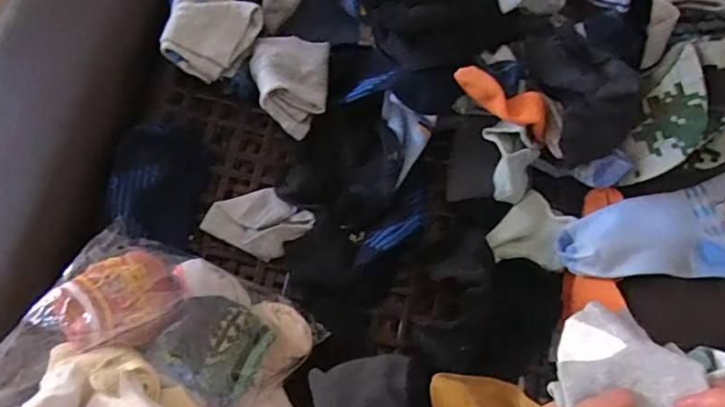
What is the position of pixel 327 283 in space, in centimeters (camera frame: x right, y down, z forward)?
(-3.5, 7.9, 52.3)

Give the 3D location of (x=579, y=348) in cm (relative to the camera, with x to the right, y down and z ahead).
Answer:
(13.2, 8.8, 32.4)

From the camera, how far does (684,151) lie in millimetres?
439

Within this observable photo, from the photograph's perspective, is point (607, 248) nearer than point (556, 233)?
Yes

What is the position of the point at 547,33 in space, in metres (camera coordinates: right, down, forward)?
(0.167, -0.153, 0.484)

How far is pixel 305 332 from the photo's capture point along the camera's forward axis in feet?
1.534

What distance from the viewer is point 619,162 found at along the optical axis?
0.468 metres

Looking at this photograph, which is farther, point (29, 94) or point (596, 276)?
point (29, 94)

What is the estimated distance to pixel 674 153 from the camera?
0.445 m

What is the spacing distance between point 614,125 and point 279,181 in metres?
0.309

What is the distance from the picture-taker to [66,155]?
53.3 centimetres

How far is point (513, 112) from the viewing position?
473 millimetres

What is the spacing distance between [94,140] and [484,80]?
393mm

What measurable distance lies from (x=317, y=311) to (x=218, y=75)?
0.259 metres

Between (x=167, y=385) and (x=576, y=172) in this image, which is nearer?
(x=167, y=385)

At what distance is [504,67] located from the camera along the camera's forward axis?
1.641 feet

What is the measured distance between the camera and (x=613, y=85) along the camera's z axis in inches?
17.47

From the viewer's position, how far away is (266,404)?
46.6cm

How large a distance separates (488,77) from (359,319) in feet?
0.844

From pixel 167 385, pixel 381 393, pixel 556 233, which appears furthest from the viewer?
pixel 556 233

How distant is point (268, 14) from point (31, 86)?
248 mm

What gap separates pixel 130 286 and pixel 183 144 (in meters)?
0.175

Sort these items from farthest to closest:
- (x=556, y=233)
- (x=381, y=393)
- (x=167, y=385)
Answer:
(x=556, y=233)
(x=381, y=393)
(x=167, y=385)
